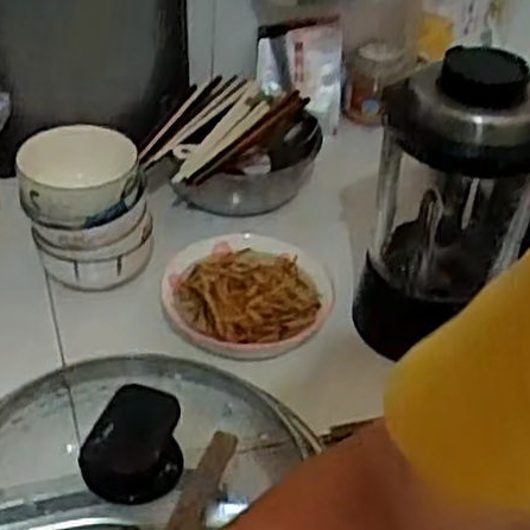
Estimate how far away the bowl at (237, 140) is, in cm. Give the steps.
Endpoints: (169, 152), (319, 152)
True size ≈ 18.9 cm
Size in the image = 319 - 169 = 150 px
Focal length ≈ 850 px
Depth = focal length × true size / size in the image = 850 × 18.9 / 150 = 107.1 cm
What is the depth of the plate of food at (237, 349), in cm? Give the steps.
Endpoints: (159, 296), (334, 296)
True size ≈ 18.0 cm
Size in the image = 334 - 159 = 175 px
Depth = focal length × true size / size in the image = 850 × 18.0 / 175 = 87.4 cm
